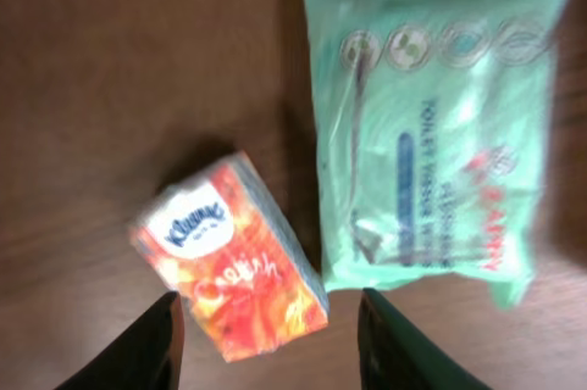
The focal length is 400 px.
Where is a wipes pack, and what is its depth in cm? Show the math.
Location: (433, 56)
Opposite edges: (318, 143), (547, 131)
Apparent size = sqrt((547 - 318)^2 + (143 - 131)^2) = 229 px
Real size: about 7.6 cm
Distance = focal length * real size / apparent size = 400 * 7.6 / 229 = 13.3 cm
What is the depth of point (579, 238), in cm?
17.1
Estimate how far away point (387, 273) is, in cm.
15.2
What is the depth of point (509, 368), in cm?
18.9
